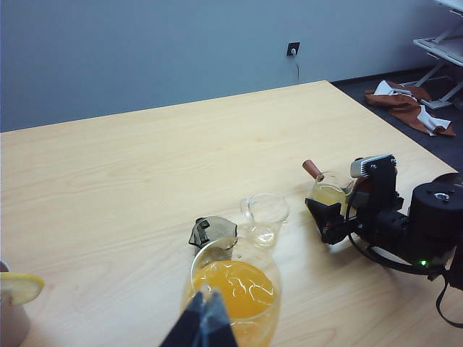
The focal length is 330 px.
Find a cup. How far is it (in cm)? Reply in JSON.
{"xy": [265, 210], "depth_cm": 55.2}
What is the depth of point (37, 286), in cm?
31.5
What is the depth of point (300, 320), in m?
0.414
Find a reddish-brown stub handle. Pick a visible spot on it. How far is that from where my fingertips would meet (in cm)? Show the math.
Where the fingertips would meet: at (205, 305), depth ≈ 9.5 cm
Reddish-brown stub handle: at (309, 166), depth ≈ 58.3 cm
Forward = object depth - fingertip depth = 58.3 - 9.5 = 48.8 cm
Right of the fingertips ≈ 13.6 cm
Down from the fingertips ≈ -5.2 cm
Total distance = √(forward² + right² + down²) = √(48.8² + 13.6² + (-5.2)²) = 50.9 cm
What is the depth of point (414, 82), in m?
3.117
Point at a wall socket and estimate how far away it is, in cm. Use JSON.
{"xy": [293, 45], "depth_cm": 231.8}
